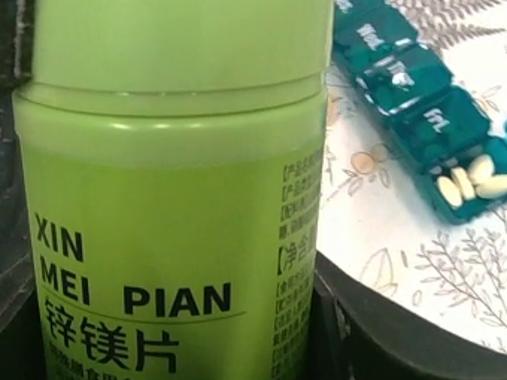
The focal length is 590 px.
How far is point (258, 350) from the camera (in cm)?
8.8
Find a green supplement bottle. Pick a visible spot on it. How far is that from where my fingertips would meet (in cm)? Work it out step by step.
Where the fingertips would meet: at (178, 244), depth ≈ 14.9 cm
Green supplement bottle: at (175, 163), depth ≈ 7.3 cm
Forward = object depth - fingertip depth = 7.3 - 14.9 = -7.6 cm
Right of the fingertips ≈ 0.0 cm
Down from the fingertips ≈ -2.0 cm
Distance = sqrt(forward^2 + right^2 + down^2) = sqrt((-7.6)^2 + 0.0^2 + (-2.0)^2) = 7.9 cm
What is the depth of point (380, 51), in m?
0.29
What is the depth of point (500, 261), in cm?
26.3
